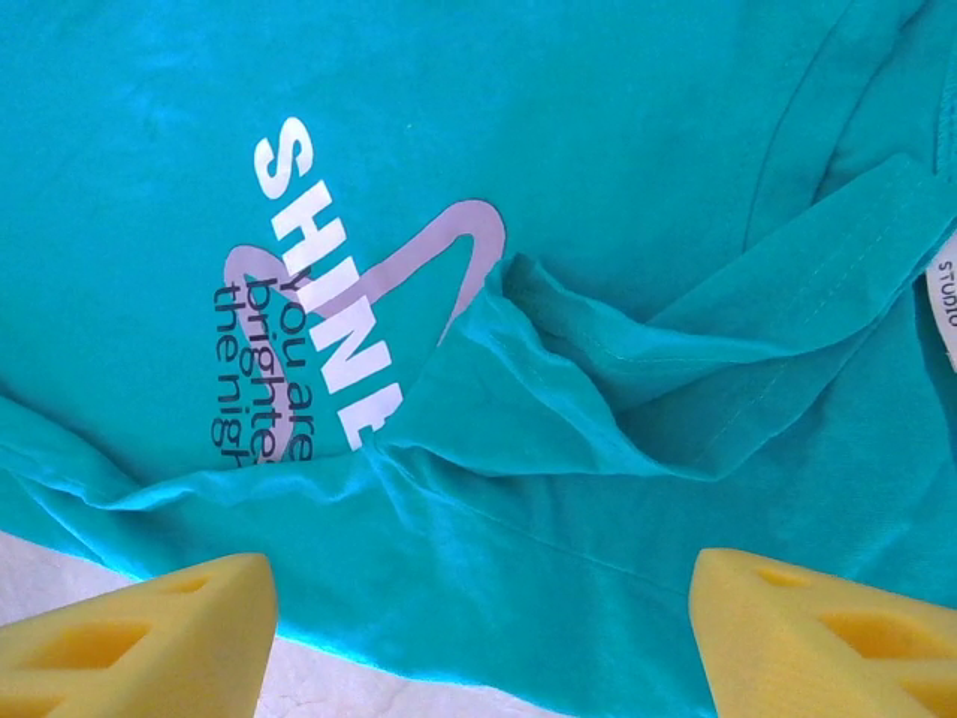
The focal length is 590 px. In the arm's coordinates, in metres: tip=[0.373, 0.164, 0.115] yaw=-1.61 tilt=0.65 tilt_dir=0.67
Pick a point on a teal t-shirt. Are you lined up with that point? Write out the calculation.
Teal t-shirt: pixel (480, 310)
Spot straight below the gripper: (618, 481)
Offset right in the picture: about -0.038 m
Offset up in the picture: about 0.053 m
Picture right, in the arm's axes = (cos(yaw), sin(yaw)) = (cos(-1.61), sin(-1.61)) = (-0.039, -0.999)
Picture up, in the arm's axes = (-sin(yaw), cos(yaw)) = (0.999, -0.039)
Move = offset right * picture right + offset up * picture up = -0.038 * (-0.039, -0.999) + 0.053 * (0.999, -0.039) = (0.054, 0.036) m
Goal = tip + move = (0.373, 0.164) + (0.054, 0.036) = (0.427, 0.200) m
Length of the move = sqrt(0.054^2 + 0.036^2) = 0.065 m
Lined up (within 0.02 m)? 0.065 >= 0.02, so no
